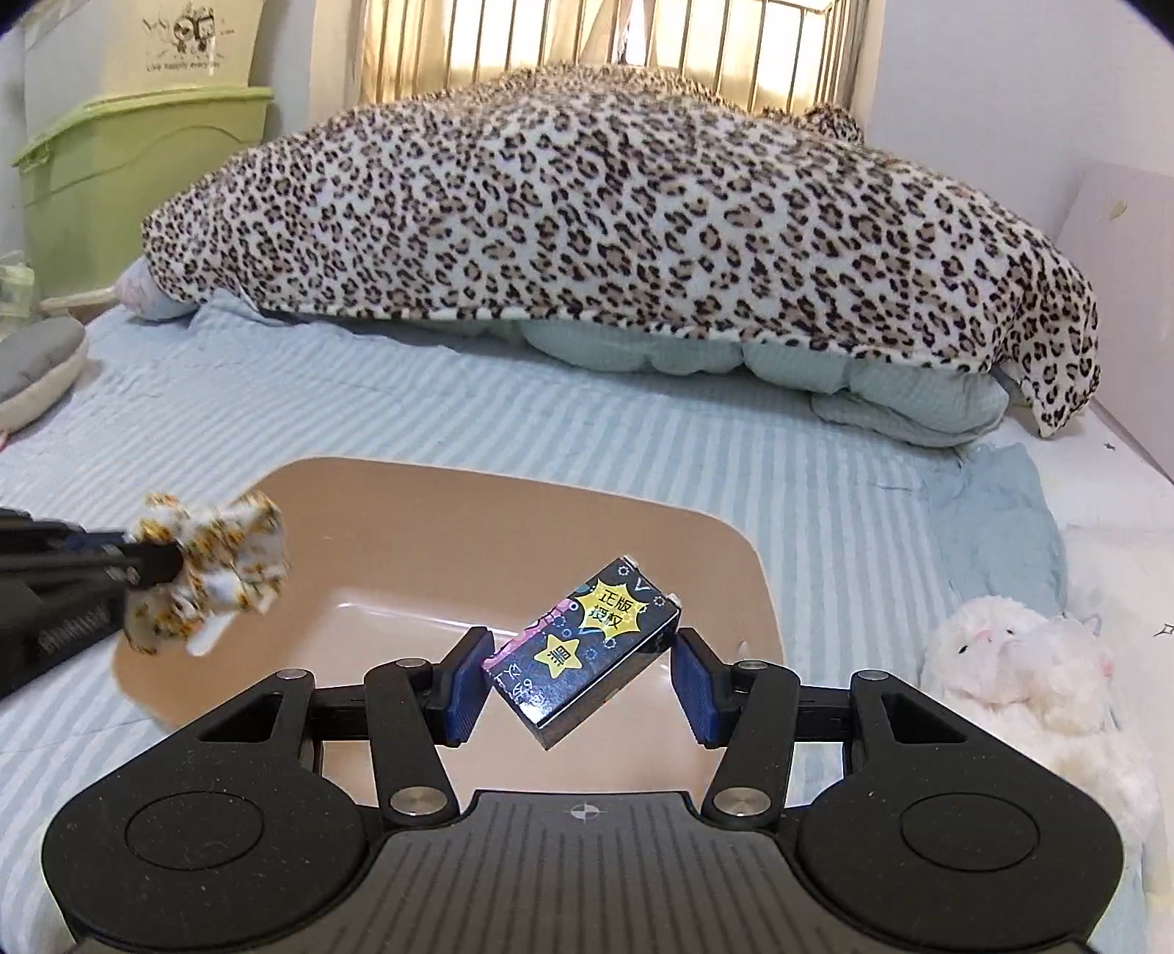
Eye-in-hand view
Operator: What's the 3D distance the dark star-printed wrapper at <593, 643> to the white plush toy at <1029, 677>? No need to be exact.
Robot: 28 cm
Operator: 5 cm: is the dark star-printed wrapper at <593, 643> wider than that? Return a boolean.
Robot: false
